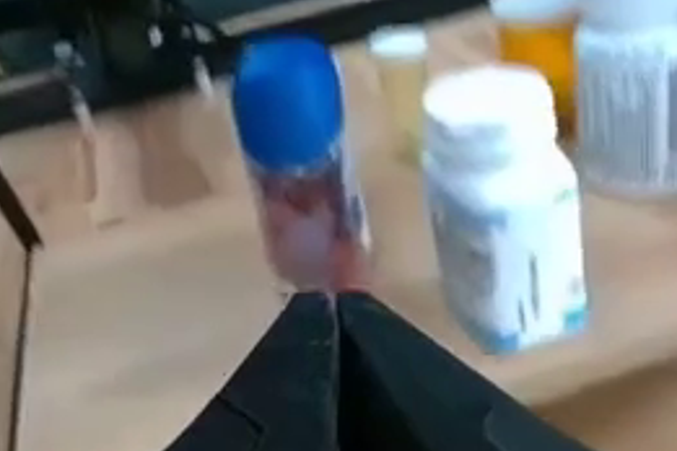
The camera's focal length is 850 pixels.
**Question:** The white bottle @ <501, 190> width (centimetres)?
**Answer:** 4.4 cm wide.

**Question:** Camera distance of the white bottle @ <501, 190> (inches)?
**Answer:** It's roughly 10.0 in from the lens.

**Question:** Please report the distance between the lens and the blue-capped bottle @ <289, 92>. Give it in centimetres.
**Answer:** The depth is 29.3 cm.

